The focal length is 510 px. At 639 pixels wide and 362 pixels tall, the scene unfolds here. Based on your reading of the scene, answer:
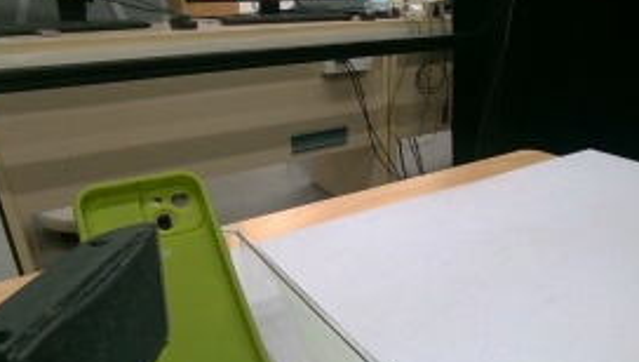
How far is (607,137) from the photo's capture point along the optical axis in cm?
143.5

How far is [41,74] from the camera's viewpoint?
0.992 meters

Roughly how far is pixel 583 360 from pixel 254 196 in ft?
6.551

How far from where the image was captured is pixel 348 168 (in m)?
2.069

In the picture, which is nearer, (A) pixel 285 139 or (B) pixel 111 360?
(B) pixel 111 360

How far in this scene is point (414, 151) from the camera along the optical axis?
6.186 ft

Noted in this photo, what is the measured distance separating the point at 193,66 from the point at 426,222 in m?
0.771

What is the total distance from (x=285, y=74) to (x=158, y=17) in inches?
26.15

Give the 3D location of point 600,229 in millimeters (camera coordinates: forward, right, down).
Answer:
(467, 269, 46)

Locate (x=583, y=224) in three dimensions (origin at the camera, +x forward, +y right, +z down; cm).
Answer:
(47.9, 25.9, 4.2)

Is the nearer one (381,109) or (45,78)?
(45,78)

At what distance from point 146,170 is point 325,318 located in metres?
1.218

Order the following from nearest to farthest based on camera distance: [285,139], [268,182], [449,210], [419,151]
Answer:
[449,210]
[285,139]
[419,151]
[268,182]

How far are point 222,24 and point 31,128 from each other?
62.8 cm

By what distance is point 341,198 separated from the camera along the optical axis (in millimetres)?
619

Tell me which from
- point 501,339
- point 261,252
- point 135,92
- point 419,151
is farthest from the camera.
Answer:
point 419,151

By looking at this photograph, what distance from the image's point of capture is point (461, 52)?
157.1cm

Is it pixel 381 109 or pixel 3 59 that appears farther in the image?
pixel 381 109

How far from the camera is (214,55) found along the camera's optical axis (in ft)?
3.687

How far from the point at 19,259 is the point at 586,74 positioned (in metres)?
1.652

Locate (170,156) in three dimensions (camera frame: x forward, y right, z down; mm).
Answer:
(1475, -419, -68)

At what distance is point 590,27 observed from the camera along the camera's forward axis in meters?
1.443

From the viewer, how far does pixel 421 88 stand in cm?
182.4
